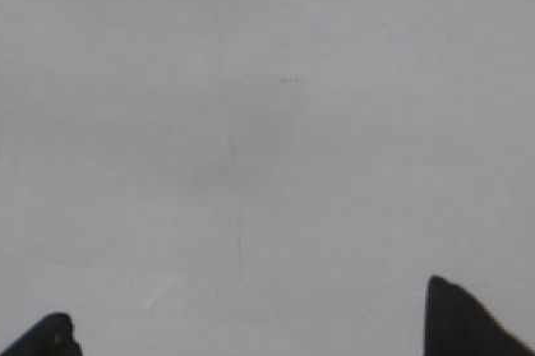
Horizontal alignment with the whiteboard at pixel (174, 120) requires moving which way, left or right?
left
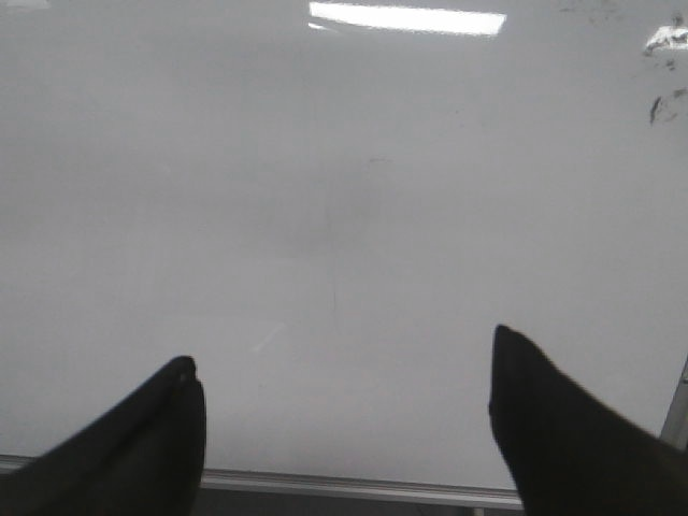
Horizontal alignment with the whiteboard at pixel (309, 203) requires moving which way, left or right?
left
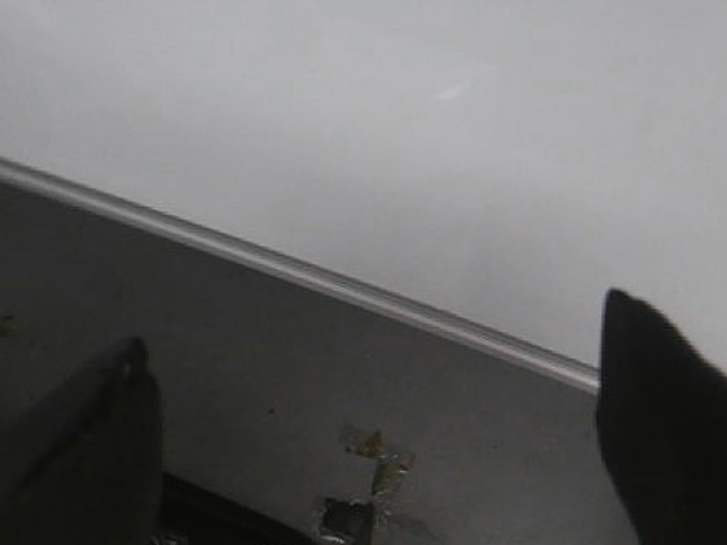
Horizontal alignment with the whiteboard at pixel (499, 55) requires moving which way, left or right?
right
